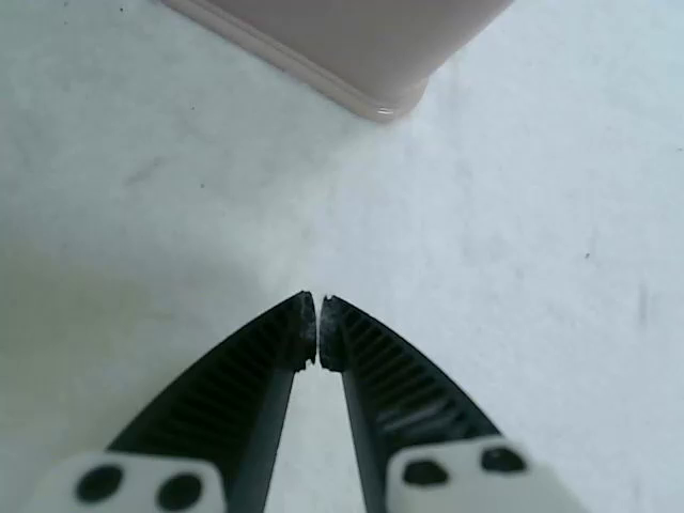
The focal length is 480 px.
What is the distance between pixel 578,382 and pixel 133,176, measured point to point in mm? No need to be exact.
177 mm.
the depth at pixel 616,321 in mm? No need to be exact.
199 mm.
checking depth order, pixel 217,250 or pixel 578,382 nearer the camera?
Pixel 217,250.
how far away is pixel 133,176 from the camera in this shot
In mm, please. No need to be exact.
153 mm.
